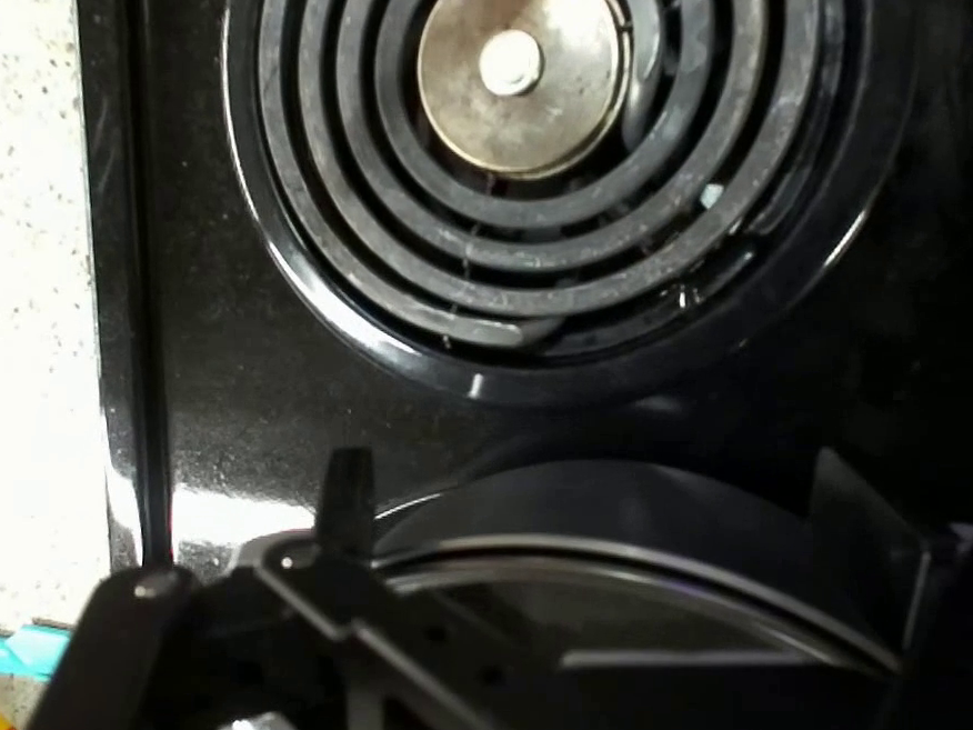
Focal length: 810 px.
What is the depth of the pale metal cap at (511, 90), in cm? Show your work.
Physical size ≈ 5.3 cm
Endpoints: (418, 90), (622, 90)
Apparent size = 622 - 418 = 204 px
Distance from the camera = focal length · physical size / apparent size = 810 · 5.3 / 204 = 21.0 cm
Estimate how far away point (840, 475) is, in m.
0.149
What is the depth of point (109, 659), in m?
0.093
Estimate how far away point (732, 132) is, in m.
0.195
